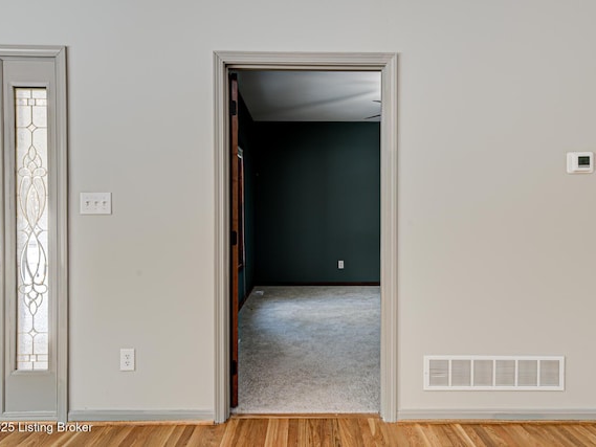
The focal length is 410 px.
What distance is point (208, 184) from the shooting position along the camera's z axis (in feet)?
7.57

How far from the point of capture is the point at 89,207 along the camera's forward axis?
2.30m

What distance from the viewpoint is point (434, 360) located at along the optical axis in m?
2.29

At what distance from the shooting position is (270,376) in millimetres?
2975

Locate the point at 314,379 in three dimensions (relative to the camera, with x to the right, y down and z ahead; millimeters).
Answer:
(122, 1118, 2918)

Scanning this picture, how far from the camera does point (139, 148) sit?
2.31 m

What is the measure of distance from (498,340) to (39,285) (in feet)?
8.59

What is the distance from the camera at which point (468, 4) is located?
2.25 meters

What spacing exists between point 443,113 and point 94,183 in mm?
1989

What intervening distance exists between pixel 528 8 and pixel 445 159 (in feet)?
3.13

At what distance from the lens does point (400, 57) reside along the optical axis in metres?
2.27

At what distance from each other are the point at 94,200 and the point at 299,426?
1691 mm

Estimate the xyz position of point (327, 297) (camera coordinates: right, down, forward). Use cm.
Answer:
(43, 107, 585)

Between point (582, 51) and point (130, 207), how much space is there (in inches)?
105

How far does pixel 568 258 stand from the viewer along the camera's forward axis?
2.26 meters

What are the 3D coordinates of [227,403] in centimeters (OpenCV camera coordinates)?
(-40, 104, 236)

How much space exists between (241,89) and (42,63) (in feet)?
9.17

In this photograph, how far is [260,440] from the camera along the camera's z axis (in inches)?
84.0
